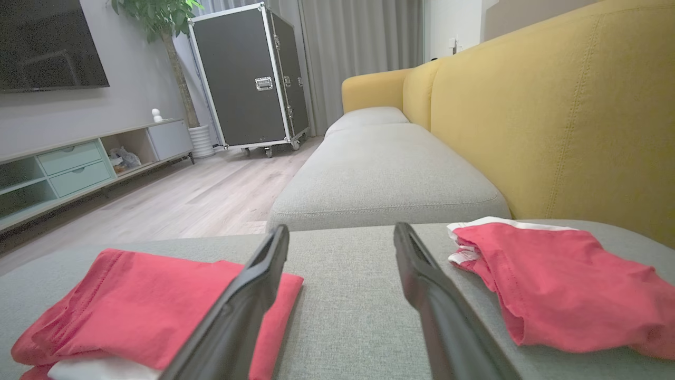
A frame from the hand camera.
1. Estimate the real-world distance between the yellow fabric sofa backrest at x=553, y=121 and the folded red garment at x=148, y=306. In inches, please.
25.3
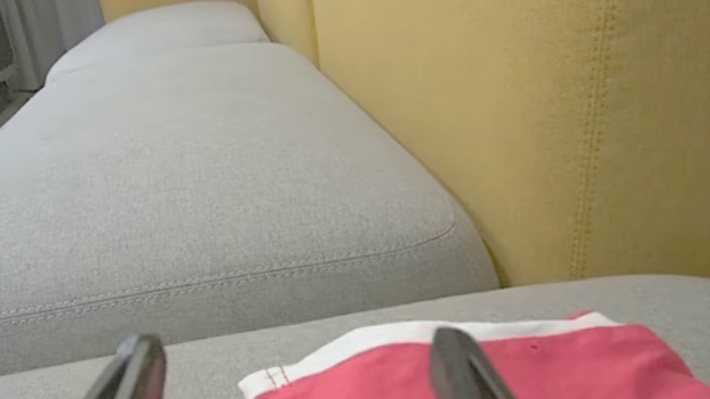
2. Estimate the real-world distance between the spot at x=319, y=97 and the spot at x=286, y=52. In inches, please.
16.4
